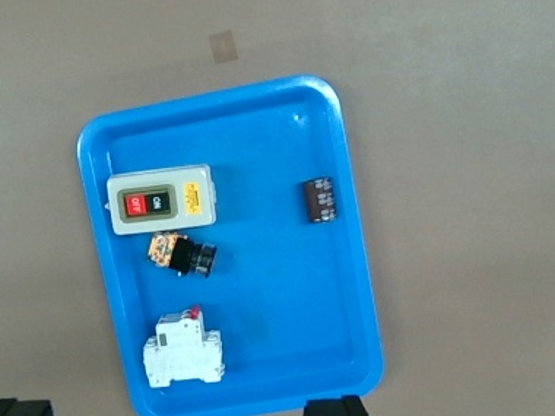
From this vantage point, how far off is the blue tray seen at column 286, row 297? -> 600 mm
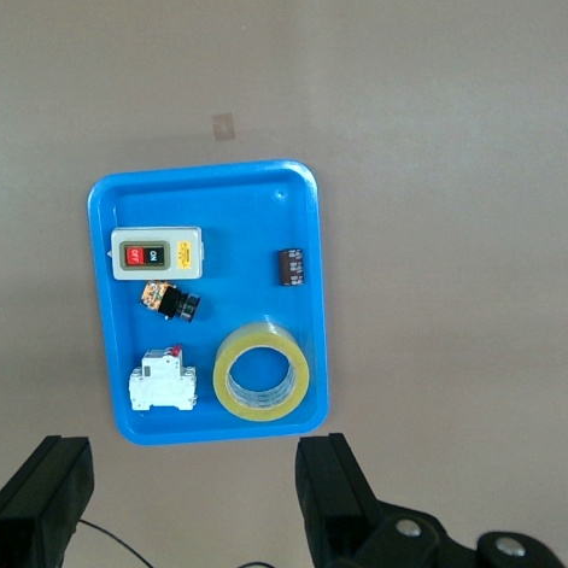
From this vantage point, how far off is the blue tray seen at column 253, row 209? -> 562 mm
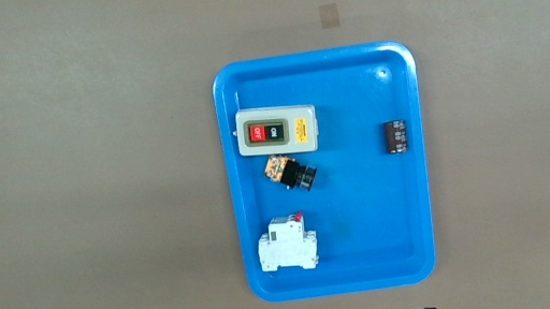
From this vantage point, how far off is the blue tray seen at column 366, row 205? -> 594 mm
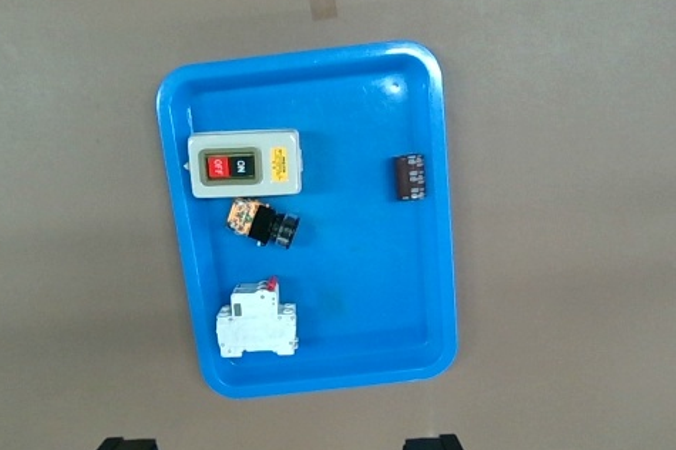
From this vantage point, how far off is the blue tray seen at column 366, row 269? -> 573 mm
